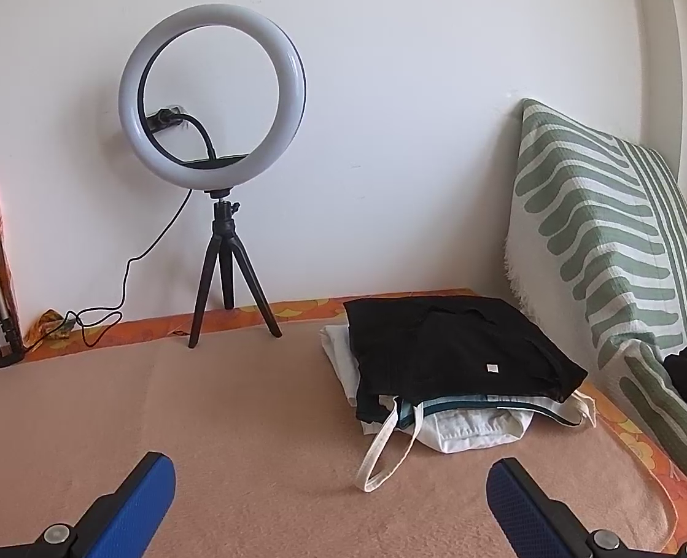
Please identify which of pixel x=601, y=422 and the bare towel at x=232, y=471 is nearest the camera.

the bare towel at x=232, y=471

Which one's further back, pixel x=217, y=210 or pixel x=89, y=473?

pixel x=217, y=210

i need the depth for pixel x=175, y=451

320 millimeters

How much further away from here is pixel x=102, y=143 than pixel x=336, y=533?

226 millimeters

